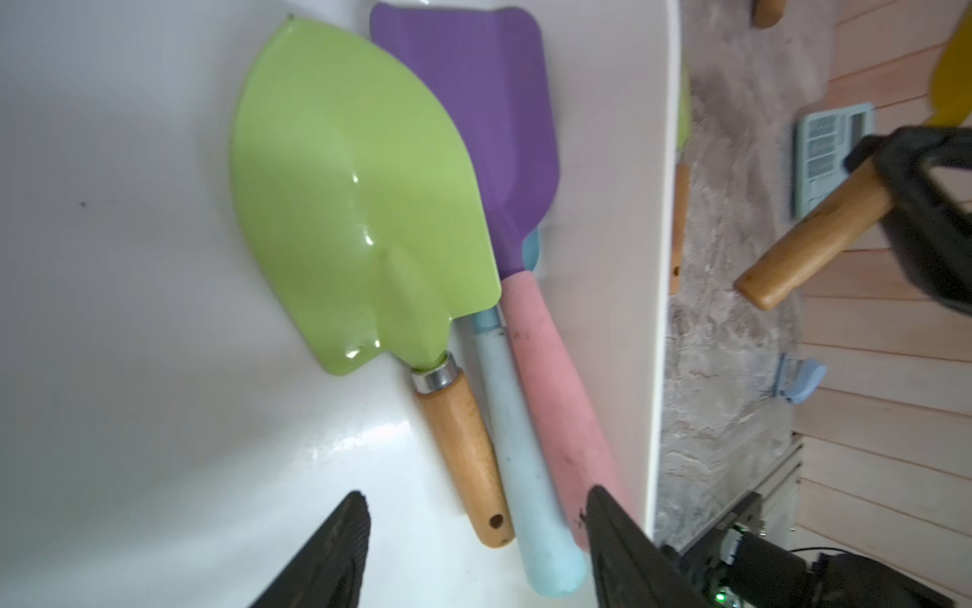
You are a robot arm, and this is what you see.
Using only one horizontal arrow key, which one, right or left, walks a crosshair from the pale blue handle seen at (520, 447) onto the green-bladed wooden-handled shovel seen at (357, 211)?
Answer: left
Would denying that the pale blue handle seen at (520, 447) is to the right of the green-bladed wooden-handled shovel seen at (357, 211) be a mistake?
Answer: yes
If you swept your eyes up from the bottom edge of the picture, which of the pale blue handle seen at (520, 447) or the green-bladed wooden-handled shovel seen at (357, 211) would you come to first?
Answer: the pale blue handle
